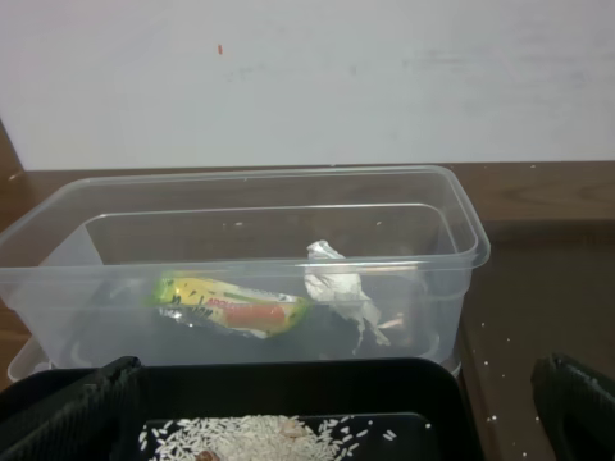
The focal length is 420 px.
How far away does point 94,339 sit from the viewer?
0.31 meters

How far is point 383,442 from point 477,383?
0.08m

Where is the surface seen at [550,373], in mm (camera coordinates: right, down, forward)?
(53, 31, 86)

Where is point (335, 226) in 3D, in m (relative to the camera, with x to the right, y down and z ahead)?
(0.026, -0.004, 0.389)

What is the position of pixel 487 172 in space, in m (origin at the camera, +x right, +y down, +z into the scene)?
(0.252, -0.081, 0.563)

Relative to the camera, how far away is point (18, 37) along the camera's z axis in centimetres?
58.2

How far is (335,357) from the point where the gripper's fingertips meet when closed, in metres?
0.21

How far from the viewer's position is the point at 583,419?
2.92 inches

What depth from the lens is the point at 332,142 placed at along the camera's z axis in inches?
23.67

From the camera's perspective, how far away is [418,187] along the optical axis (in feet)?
1.15

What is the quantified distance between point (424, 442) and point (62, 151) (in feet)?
2.17

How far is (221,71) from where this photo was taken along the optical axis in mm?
571

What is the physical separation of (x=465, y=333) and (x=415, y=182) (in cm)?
13.0

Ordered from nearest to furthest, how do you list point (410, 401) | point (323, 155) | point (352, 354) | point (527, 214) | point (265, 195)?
point (410, 401) → point (352, 354) → point (265, 195) → point (527, 214) → point (323, 155)

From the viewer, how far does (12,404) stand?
0.27 m

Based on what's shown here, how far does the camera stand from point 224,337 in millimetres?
293

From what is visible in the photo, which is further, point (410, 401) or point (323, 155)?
point (323, 155)

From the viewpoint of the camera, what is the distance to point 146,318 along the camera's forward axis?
0.29 m

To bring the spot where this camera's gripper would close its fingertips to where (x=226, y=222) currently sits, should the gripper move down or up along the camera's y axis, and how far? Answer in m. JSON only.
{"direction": "up", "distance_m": 0.042}

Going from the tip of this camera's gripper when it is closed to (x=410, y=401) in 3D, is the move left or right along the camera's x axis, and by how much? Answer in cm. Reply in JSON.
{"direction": "right", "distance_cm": 6.0}

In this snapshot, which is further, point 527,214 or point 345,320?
point 527,214

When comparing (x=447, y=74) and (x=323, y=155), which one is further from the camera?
(x=323, y=155)

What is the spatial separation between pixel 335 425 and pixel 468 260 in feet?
0.44

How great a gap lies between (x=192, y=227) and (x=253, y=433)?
0.666 feet

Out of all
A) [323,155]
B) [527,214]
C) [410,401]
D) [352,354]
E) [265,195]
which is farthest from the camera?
[323,155]

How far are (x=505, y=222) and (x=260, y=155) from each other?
355mm

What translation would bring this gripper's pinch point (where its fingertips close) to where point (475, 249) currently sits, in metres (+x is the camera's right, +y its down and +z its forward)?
(0.094, -0.024, 0.147)
